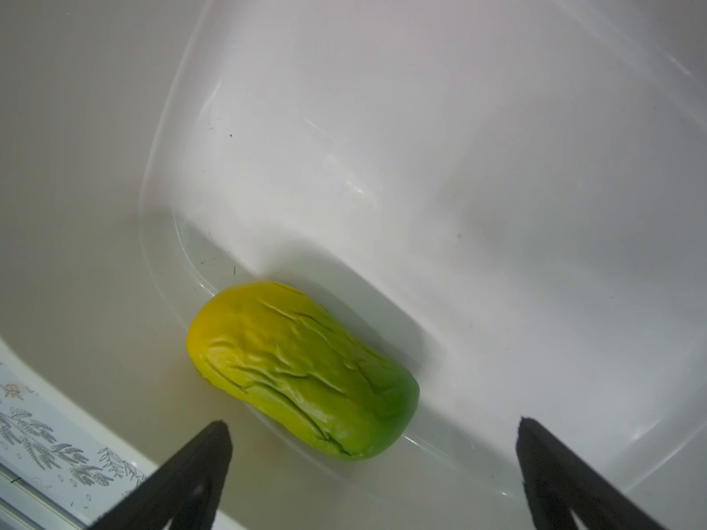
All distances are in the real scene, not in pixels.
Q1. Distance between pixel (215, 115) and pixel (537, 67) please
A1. about 6.6 in

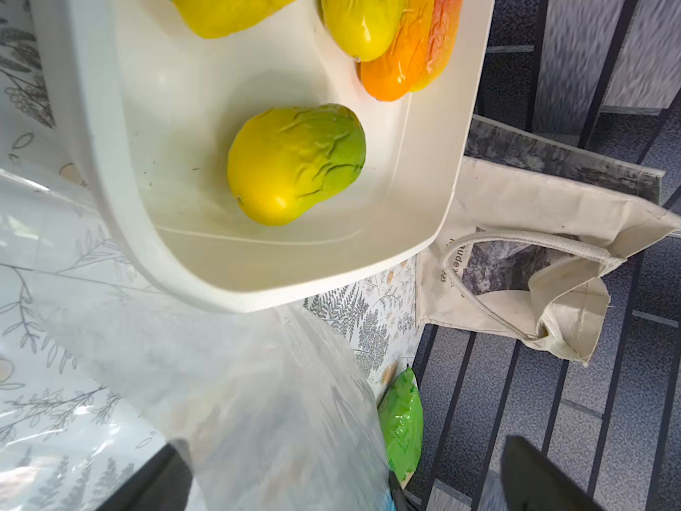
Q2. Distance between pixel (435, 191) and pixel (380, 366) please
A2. about 12.0 in

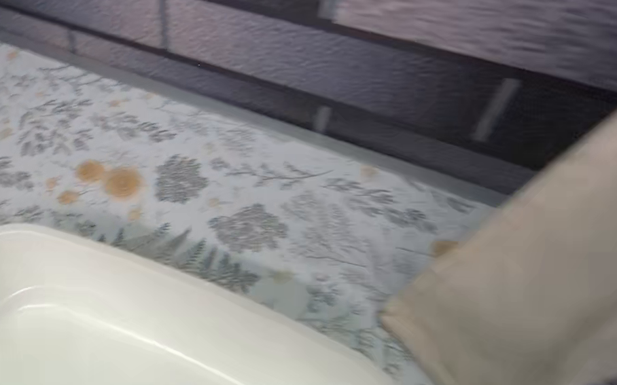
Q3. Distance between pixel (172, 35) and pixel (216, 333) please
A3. about 13.7 in

